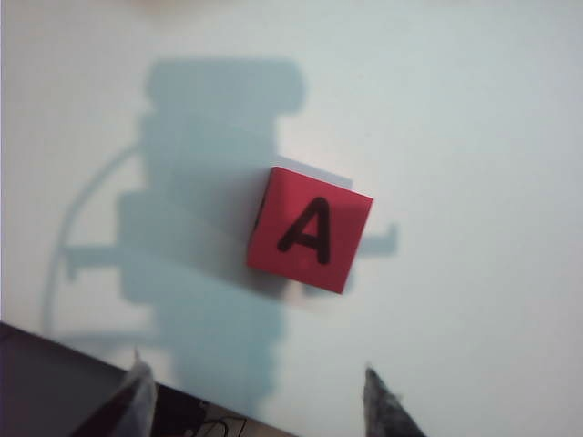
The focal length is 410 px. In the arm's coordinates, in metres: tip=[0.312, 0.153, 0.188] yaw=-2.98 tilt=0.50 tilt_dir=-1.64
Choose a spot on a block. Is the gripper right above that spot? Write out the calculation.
Block: pixel (311, 222)
Where the gripper would land: (253, 260)
Error right in the image: about 0.028 m
Error up in the image: about 0.028 m
Image right, in the arm's axes = (cos(yaw), sin(yaw)) = (cos(-2.98), sin(-2.98)) = (-0.987, -0.161)
Image up, in the arm's axes = (-sin(yaw), cos(yaw)) = (0.161, -0.987)
Move = error right * image right + error up * image up = 0.028 * (-0.987, -0.161) + 0.028 * (0.161, -0.987) = (-0.023, -0.032) m
Goal = tip + move = (0.312, 0.153) + (-0.023, -0.032) = (0.289, 0.121) m
Length of the move = sqrt((-0.023)^2 + (-0.032)^2) = 0.039 m
Lined up (within 0.02 m)? 0.039 >= 0.02, so no
